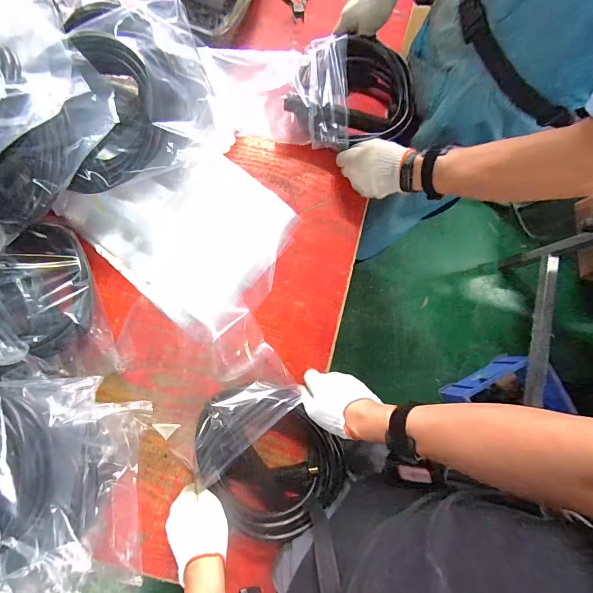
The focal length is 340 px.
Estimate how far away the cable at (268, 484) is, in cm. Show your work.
Edge pixels: (206, 403), (309, 527)
Real size ≈ 25.9 cm
Size in pixels = √((309 − 206)² + (527 − 403)²) = 161 px
Distance = focal length × real size / size in pixels = 340 × 25.9 / 161 = 54.7 cm
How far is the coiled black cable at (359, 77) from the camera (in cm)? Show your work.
Edge pixels: (284, 99), (414, 100)
Real size ≈ 24.0 cm
Size in pixels = √((414 − 284)² + (100 − 99)²) = 130 px
Distance = focal length × real size / size in pixels = 340 × 24.0 / 130 = 62.8 cm
